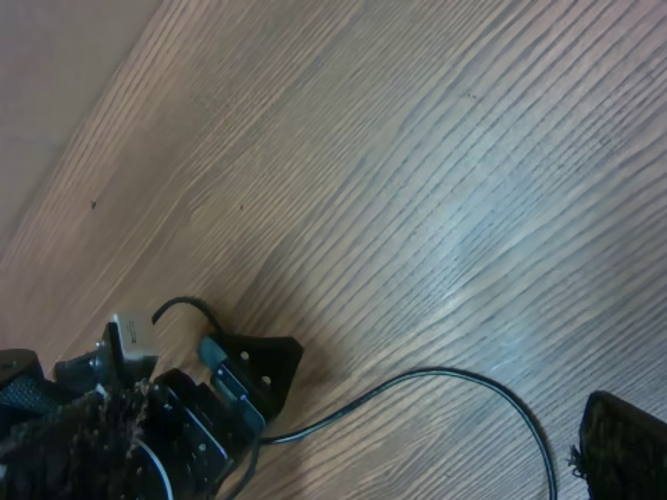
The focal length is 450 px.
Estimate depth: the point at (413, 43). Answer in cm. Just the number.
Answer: 32.3
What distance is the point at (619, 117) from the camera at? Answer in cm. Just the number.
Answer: 26.7
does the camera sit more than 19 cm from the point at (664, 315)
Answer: Yes
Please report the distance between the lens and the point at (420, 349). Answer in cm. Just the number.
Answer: 32.8
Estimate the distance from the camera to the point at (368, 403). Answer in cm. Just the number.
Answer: 34.7
